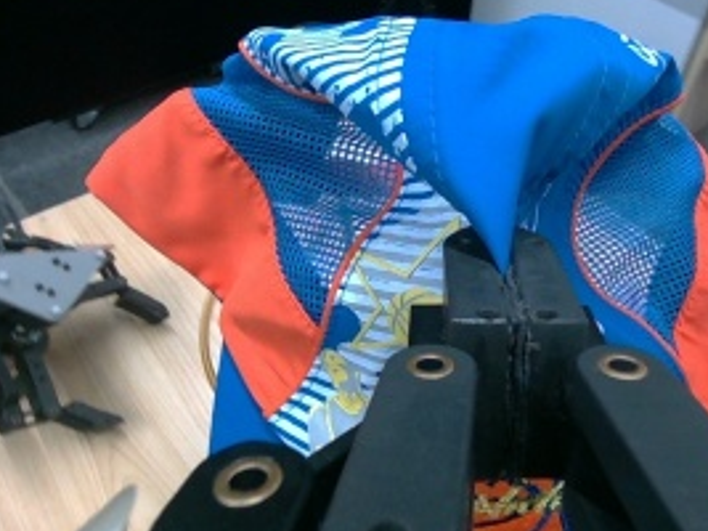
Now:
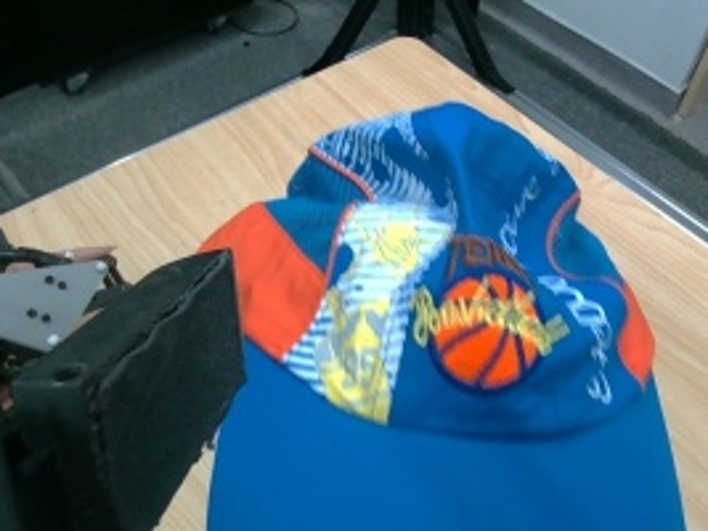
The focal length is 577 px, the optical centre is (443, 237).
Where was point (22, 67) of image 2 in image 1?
[36, 104]
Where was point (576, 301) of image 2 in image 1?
hidden
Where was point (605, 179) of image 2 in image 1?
hidden
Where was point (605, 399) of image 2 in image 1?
hidden
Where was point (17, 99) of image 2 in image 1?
[29, 134]
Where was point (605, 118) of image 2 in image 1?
hidden
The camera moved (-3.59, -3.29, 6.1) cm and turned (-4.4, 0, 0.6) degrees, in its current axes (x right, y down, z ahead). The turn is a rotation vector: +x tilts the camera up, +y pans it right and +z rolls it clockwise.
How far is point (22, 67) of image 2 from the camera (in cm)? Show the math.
Match in image 1: (36, 104)
Lens distortion: small
With the camera's turn undone = (36, 104) rotated by (4.4, 0, -0.6) degrees = (26, 61)
Parallax in y = 61 - 67 = -6 px, too small to triangulate
Estimated depth ≈ 138.3 cm
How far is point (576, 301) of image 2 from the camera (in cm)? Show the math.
Match in image 1: hidden, so can't triangulate
Estimated depth ≈ 18.7 cm
